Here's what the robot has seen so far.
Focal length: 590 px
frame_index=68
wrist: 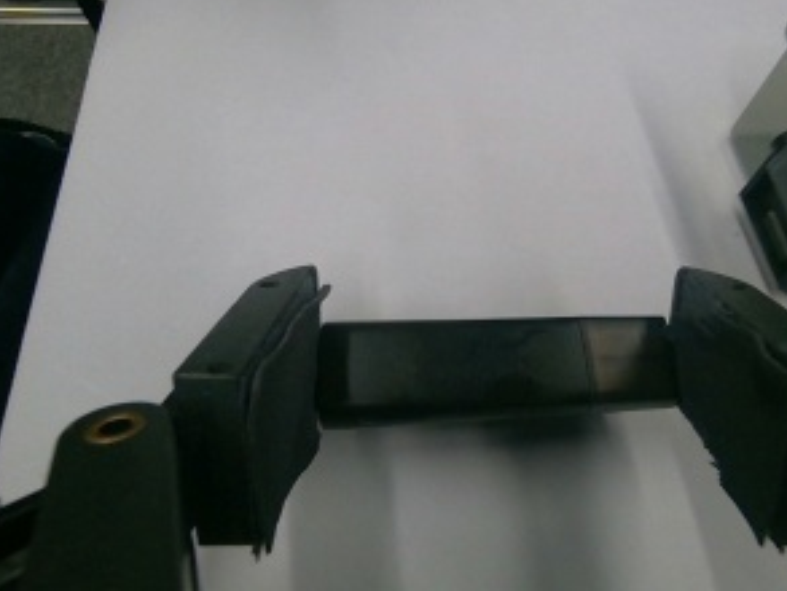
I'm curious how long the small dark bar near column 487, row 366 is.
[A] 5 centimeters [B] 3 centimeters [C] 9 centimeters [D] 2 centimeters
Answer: A
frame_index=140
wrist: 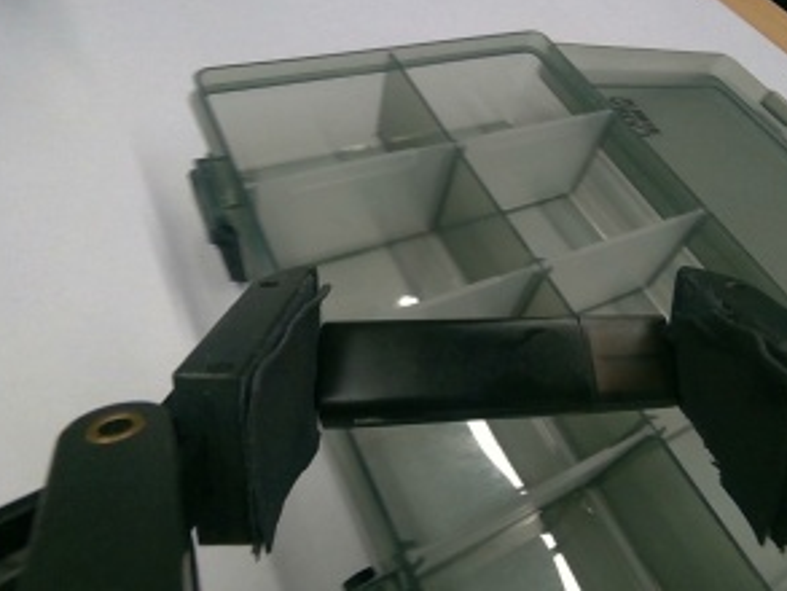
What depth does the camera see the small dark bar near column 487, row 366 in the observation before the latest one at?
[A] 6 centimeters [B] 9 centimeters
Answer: B
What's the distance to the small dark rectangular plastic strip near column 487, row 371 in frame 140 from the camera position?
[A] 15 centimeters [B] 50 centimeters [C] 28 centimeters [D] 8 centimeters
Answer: D
